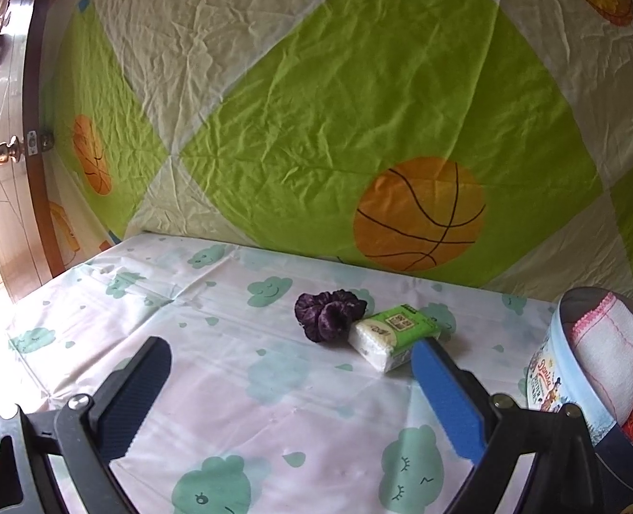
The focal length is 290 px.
Input: What's farther from the viewpoint: the purple scrunchie @ 327,314 or the point at 341,183? Tell me briefly.
Output: Farther: the point at 341,183
Input: camera to the green tissue pack @ 394,336 longer than camera to the point at 79,164?
Output: No.
Input: What's the range from the camera to the point at 205,23? Answer in a sentence.
Output: I'd estimate 24.7 cm.
Input: Please determine whether the point at 134,285 is closer to the camera than the point at 494,47.
Output: No.
Input: Is the point at 236,64 in excess of 10 cm from the lens?
Output: Yes.
